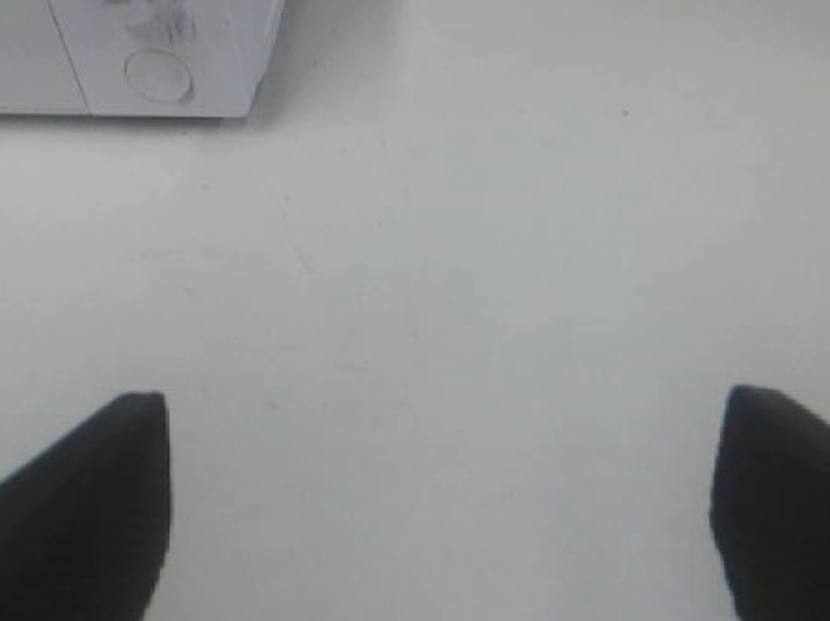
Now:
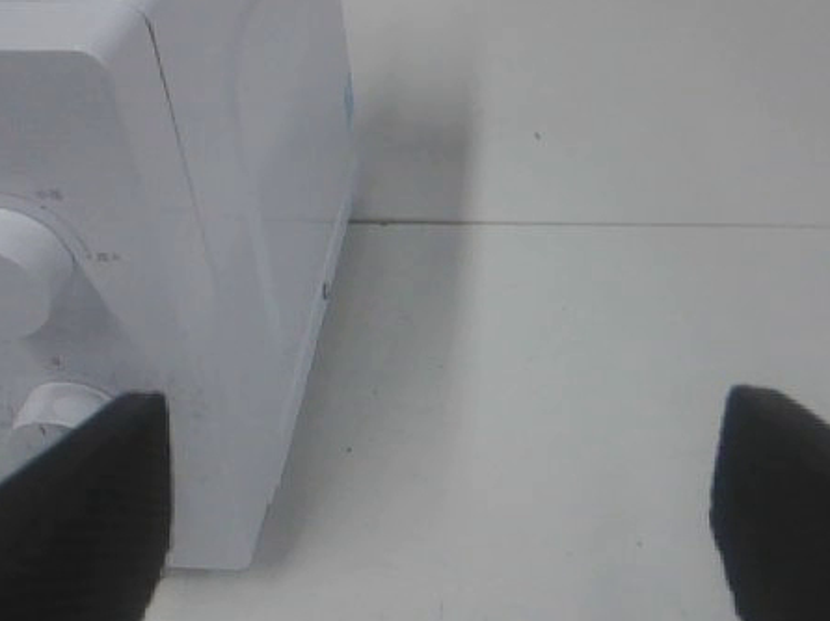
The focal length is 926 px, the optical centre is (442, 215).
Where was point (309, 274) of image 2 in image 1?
out of view
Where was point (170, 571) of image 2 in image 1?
[188, 129]
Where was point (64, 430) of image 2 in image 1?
out of view
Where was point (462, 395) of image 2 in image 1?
[400, 32]
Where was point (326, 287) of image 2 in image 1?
out of view
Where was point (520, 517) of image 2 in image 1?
[441, 100]
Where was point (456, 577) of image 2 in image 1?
[395, 131]
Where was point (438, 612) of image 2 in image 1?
[382, 148]
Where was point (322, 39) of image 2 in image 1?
out of view
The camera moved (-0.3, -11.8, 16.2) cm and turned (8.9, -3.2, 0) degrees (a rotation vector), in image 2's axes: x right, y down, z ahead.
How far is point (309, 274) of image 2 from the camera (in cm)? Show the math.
In image 1: out of view, so can't triangulate
Depth ≈ 47.4 cm
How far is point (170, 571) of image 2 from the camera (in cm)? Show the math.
In image 1: (188, 129)
Lens distortion: small
With the camera's turn undone = (188, 129) rotated by (-8.9, 3.2, 0) degrees = (243, 273)
Parallax in y = 273 − 571 = -298 px
Pixels from centre = 273 − 215 = 58 px
Depth = (focal length × move down − pixels from centre × move ahead) / parallax = (926 × (-11.8) − 58 × 16.2) / (-298) = (-10926.8 − 939.6) / (-298) = -11866.4 / (-298) = 39.8 cm
